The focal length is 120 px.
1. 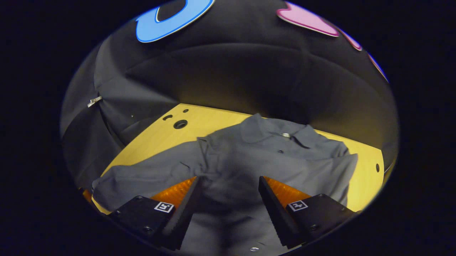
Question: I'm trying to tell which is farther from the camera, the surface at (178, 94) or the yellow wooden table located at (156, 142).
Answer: the surface at (178, 94)

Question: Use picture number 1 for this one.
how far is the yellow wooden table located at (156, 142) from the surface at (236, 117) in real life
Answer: 27.5 cm

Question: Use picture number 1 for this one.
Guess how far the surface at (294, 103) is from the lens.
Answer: 25.0 cm

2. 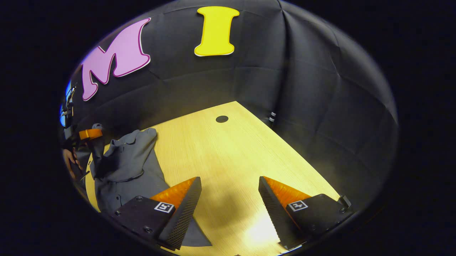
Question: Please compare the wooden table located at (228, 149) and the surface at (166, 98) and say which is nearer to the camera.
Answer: the wooden table located at (228, 149)

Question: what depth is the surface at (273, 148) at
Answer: 33.2 cm

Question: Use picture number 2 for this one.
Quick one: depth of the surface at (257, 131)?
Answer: 40.2 cm

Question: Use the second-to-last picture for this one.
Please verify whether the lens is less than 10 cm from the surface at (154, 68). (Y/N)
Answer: N

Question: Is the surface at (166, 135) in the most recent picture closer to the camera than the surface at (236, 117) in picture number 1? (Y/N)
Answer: N

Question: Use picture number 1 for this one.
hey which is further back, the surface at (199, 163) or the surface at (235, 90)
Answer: the surface at (235, 90)

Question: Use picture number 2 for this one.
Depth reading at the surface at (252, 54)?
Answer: 39.8 cm

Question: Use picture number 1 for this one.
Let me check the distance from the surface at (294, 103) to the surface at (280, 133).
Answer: 9.9 cm

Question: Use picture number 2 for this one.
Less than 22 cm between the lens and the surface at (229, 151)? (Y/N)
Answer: N

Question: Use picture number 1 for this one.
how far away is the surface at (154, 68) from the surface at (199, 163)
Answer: 34.8 cm

